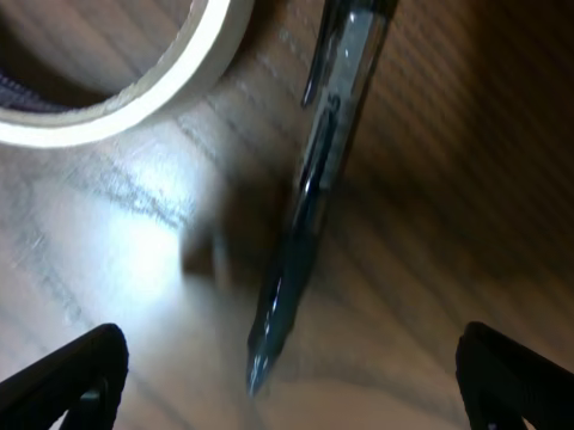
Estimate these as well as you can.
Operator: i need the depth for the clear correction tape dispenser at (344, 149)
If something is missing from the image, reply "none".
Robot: none
Operator: depth from camera for point (573, 47)
Robot: 96 mm
Operator: Tell me the distance from the viewpoint to the dark pen at (310, 196). If something is missing from the image, reply "none".
Robot: 108 mm
Operator: i need the depth for point (440, 145)
Robot: 105 mm
